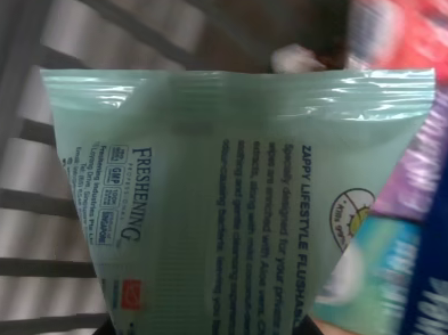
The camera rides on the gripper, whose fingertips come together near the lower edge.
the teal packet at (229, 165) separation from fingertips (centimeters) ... 4.8
